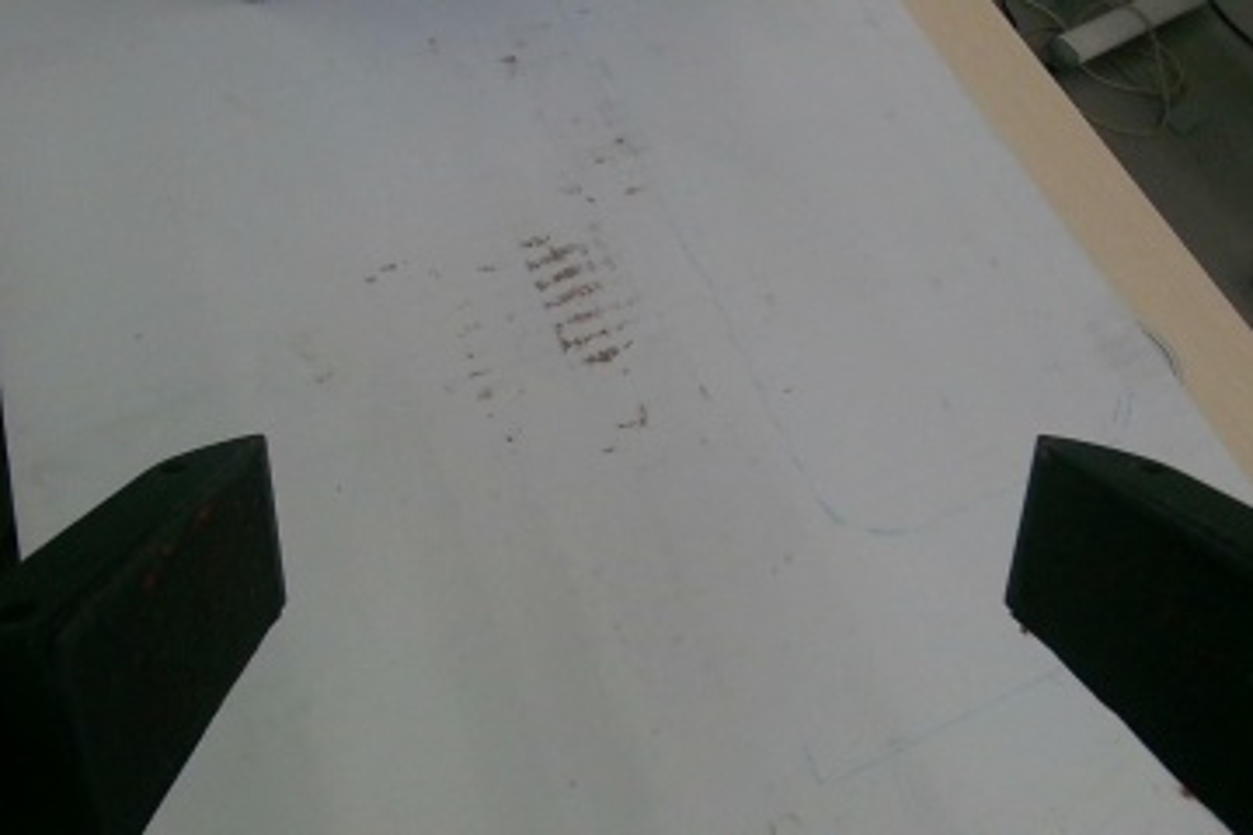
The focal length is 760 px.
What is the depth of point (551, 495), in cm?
31.0
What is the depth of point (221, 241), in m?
0.340
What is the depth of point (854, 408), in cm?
34.1
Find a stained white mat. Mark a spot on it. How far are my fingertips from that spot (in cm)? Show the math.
Where the fingertips would meet: pixel (629, 460), depth ≈ 11.2 cm
Stained white mat: pixel (582, 523), depth ≈ 30.7 cm
Forward = object depth - fingertip depth = 30.7 - 11.2 = 19.5 cm
Right of the fingertips ≈ -0.3 cm
Down from the fingertips ≈ 3.7 cm
Straight-line distance = √(forward² + right² + down²) = √(19.5² + (-0.3)² + 3.7²) = 19.9 cm
